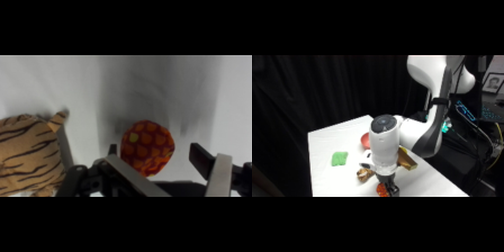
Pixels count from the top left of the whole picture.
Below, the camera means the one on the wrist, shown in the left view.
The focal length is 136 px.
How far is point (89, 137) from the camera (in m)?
0.178
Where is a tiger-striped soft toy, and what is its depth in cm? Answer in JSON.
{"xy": [28, 152], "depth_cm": 13.0}
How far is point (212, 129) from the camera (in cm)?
17.7
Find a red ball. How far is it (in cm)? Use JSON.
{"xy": [147, 147], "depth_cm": 12.9}
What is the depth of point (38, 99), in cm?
16.4
